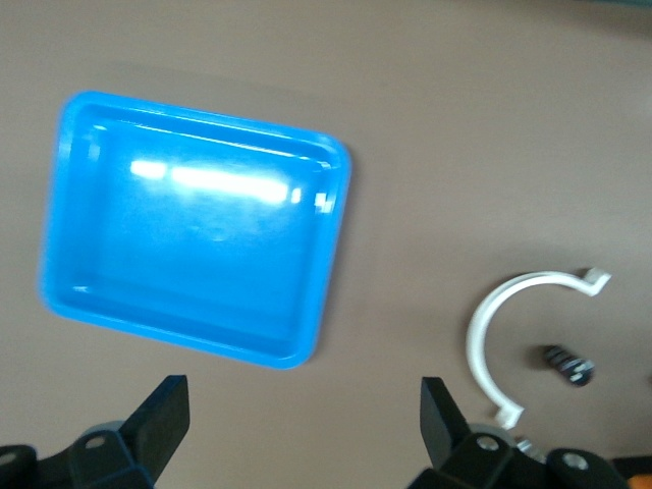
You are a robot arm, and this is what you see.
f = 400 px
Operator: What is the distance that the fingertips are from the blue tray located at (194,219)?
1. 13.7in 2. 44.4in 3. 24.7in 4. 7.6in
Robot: 1
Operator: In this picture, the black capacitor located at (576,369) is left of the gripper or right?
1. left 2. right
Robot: 2
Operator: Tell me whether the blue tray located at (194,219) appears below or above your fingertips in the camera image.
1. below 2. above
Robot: 2
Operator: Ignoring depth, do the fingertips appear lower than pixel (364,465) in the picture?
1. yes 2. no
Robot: 2
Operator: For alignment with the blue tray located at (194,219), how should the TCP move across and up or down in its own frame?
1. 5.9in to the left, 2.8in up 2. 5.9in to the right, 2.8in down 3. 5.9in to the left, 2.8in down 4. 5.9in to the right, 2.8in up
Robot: 1
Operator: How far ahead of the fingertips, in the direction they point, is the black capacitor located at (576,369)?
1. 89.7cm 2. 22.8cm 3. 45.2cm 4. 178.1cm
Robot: 2
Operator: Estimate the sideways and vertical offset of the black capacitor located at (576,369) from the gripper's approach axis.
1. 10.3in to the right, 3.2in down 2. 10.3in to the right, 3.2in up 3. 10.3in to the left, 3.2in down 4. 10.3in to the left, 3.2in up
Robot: 1
